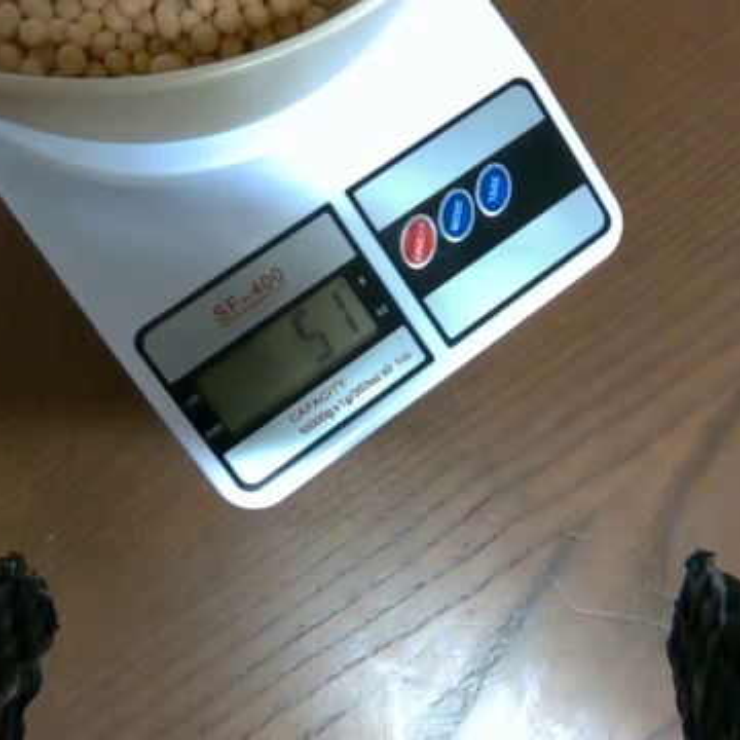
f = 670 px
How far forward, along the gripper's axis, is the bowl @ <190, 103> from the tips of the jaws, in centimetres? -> Still 5.7 cm.
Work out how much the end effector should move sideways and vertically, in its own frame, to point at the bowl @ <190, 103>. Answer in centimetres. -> It's 3.1 cm left and 6.3 cm up.
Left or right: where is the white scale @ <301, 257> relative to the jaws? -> Left, that's it.
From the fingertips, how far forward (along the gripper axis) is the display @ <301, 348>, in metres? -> 0.105 m in the pointing direction.
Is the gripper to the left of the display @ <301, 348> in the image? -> No
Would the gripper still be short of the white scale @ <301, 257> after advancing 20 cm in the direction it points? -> No
